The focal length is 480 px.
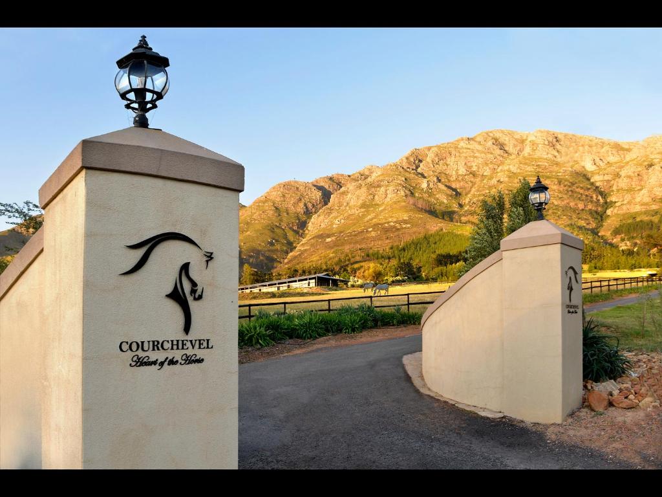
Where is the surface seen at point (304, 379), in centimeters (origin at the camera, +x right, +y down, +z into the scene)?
(-61, 307, 1127)

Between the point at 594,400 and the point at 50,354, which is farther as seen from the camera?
the point at 594,400

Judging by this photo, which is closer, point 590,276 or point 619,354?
point 619,354

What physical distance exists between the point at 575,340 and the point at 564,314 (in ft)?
2.51

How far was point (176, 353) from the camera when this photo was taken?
422 cm

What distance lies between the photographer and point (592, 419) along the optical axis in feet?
25.6

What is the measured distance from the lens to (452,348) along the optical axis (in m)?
9.79

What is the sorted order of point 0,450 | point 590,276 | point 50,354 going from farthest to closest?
point 590,276 → point 0,450 → point 50,354

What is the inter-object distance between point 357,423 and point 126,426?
4.93m

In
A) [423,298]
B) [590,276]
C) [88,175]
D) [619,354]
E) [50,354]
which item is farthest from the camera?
[590,276]

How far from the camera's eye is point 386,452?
6793mm

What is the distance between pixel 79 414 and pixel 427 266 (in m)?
57.2

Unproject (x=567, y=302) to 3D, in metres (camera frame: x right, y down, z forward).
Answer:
(4.04, 0.92, 8.23)

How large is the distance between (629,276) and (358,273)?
29.2m

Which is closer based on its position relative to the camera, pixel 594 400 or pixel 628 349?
pixel 594 400

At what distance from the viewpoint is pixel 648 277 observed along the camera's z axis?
44938mm

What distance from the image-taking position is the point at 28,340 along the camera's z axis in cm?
547

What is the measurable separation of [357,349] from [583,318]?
6958 mm

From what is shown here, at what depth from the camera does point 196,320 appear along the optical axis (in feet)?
14.2

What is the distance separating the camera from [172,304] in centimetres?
422

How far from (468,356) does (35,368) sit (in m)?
7.23

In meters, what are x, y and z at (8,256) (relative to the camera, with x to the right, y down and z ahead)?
(-14.98, 0.38, 22.34)

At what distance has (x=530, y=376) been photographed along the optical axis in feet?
26.9
